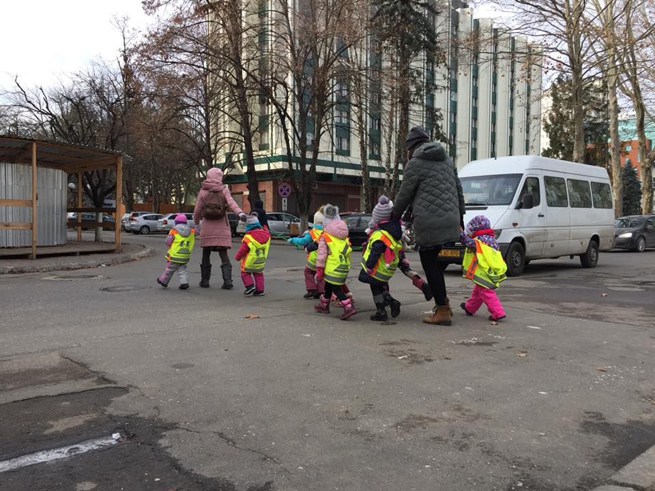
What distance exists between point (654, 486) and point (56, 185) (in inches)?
632

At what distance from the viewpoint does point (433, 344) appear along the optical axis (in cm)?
536

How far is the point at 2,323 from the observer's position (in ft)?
20.1

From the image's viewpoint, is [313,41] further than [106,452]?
Yes

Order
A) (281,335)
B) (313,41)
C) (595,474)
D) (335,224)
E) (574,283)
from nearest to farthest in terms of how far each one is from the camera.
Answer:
(595,474), (281,335), (335,224), (574,283), (313,41)

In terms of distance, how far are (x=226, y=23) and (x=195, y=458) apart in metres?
22.1

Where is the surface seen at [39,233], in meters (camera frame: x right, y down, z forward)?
(-8.03, -0.33, 15.23)

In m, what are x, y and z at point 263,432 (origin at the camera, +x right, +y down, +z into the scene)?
(-0.38, 1.10, 3.21)

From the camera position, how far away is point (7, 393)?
381 centimetres

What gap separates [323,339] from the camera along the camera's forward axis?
5.47 metres

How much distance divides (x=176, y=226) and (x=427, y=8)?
21227 millimetres

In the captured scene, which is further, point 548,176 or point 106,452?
point 548,176

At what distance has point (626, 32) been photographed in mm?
25250

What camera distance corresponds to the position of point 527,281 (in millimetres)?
10898

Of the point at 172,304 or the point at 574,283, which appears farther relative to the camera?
the point at 574,283

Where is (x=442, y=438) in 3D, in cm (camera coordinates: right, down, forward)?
(67, 113, 319)

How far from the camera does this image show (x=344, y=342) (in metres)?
5.36

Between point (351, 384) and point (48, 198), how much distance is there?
13856mm

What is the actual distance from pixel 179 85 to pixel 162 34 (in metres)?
2.30

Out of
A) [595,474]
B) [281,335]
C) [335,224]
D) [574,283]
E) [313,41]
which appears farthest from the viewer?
[313,41]

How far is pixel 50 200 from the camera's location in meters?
15.3

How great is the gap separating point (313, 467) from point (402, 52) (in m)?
25.0

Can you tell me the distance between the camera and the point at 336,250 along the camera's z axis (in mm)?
6703
